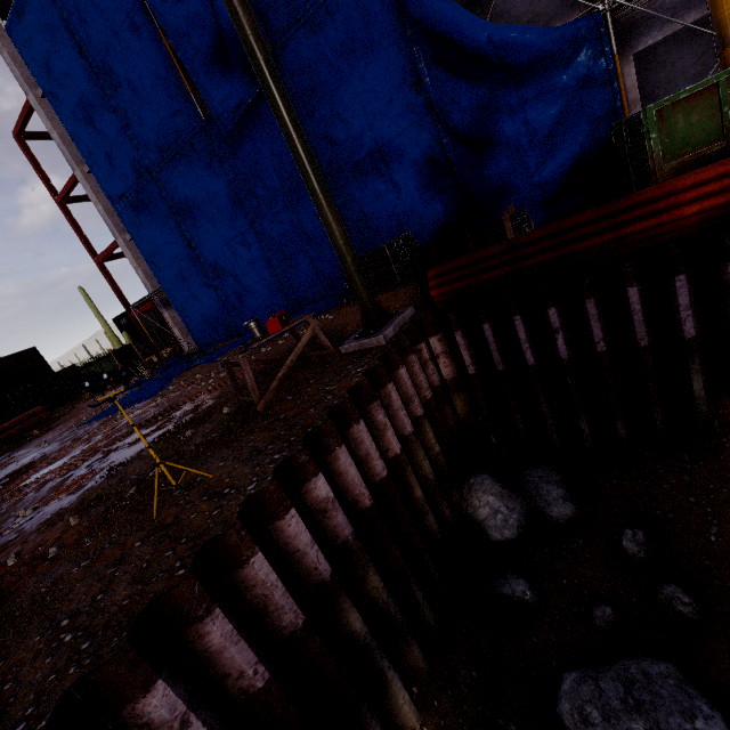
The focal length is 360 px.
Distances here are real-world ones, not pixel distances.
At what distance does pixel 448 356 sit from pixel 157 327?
112 feet

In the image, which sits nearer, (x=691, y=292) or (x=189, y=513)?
(x=189, y=513)

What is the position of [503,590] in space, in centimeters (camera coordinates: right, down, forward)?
(214, 348, 564)

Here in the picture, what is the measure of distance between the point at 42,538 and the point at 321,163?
1213 cm

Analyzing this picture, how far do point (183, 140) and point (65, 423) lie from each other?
13285mm

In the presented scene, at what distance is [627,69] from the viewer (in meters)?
9.47

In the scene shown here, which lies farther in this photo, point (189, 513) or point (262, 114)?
point (262, 114)

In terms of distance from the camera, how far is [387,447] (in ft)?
17.1

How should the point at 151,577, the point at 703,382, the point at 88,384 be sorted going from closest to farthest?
the point at 151,577 → the point at 88,384 → the point at 703,382

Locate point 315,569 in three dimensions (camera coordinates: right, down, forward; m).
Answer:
(-0.50, 2.08, 3.71)

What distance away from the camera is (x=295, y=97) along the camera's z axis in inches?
460

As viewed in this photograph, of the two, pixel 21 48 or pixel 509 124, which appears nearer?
pixel 509 124

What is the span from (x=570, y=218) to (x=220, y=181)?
13.7m

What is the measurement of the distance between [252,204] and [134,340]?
1136 inches

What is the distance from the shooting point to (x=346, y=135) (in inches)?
454

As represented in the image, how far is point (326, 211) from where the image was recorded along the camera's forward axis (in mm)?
6316

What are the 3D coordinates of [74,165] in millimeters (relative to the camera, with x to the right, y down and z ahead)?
(-16378, -11230, 20594)

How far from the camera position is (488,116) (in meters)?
9.52

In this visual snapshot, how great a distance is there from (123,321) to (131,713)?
3984 centimetres

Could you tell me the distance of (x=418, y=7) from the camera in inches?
355

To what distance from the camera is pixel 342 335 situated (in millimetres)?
8273

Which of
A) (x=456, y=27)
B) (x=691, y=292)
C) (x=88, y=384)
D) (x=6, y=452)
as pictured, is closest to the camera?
(x=88, y=384)

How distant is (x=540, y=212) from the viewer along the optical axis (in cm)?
1002
